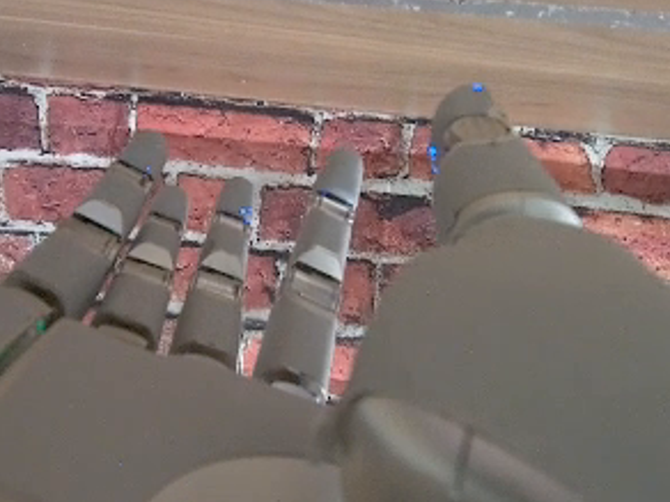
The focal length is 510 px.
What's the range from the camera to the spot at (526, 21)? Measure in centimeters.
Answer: 28.1
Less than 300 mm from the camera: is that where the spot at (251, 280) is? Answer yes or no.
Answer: no
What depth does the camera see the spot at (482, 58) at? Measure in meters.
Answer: 0.343
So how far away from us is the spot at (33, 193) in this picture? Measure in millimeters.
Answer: 502
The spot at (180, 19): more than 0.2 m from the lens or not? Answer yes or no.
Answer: yes
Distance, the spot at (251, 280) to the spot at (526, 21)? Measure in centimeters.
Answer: 32.9
